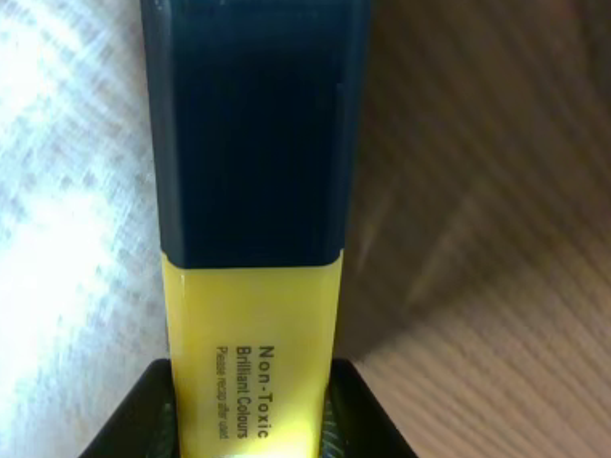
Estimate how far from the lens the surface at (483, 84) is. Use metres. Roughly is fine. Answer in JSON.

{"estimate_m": 0.07}

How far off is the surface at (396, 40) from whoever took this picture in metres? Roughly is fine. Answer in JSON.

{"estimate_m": 0.07}

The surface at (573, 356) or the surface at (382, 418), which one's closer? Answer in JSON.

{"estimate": "surface at (382, 418)"}

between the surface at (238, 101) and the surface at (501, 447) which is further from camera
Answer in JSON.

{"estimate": "surface at (501, 447)"}

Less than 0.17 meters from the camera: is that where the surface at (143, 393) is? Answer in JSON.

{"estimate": true}

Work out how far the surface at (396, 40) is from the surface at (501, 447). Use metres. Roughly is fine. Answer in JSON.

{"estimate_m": 0.10}

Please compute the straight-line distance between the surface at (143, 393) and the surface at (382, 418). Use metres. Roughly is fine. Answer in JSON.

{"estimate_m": 0.03}

